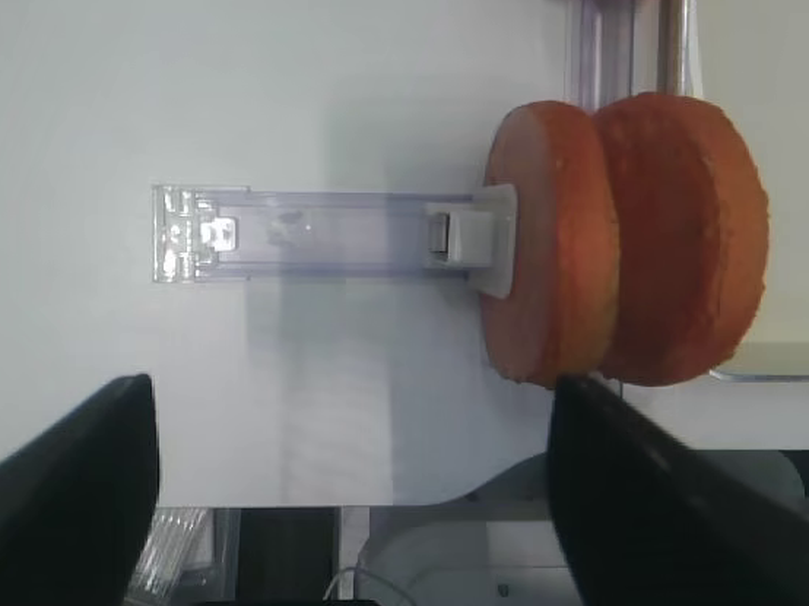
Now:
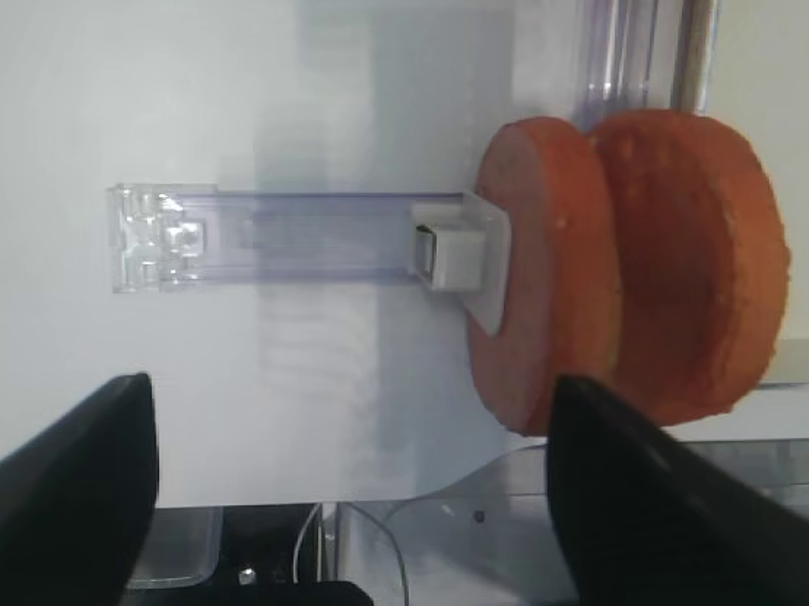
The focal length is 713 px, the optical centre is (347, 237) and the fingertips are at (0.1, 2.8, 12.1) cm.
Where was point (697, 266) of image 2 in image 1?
[685, 212]
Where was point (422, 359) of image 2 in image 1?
[438, 356]
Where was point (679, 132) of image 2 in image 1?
[660, 102]
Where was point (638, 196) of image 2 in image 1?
[629, 167]
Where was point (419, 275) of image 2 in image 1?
[435, 262]
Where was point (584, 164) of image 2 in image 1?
[581, 128]
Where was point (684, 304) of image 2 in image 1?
[678, 251]
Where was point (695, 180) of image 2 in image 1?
[677, 135]
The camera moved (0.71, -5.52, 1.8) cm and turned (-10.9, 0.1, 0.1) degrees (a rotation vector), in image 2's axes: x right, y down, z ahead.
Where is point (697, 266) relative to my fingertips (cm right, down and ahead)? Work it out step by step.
Same point in image 1: (685, 212)
Lens distortion: small
Without the rotation = (685, 212) rotated by (10.9, -0.1, -0.1) degrees = (692, 73)
Parallax in y = 73 - 266 = -193 px
Pixels from centre = 73 - 237 = -164 px
Depth = (focal length · move down - pixels from centre · move ahead) / parallax = (713 · (-5.52) - (-164) · 1.8) / (-193) = (-3935.76 - (-295.2)) / (-193) = -3640.56 / (-193) = 18.9 cm
Right of the camera = (x - centre x) · depth / focal length = (697 - 347) · 18.9 / 713 = 9.3 cm
Down from the camera = (y - centre y) · depth / focal length = (266 - 237) · 18.9 / 713 = 0.8 cm
Offset = (right, down, depth) - fingertips = (9.3, 0.8, 18.9) - (0.1, 2.8, 12.1) = (9.2, -2.0, 6.8) cm
Would the fingertips close on that exact spot? no
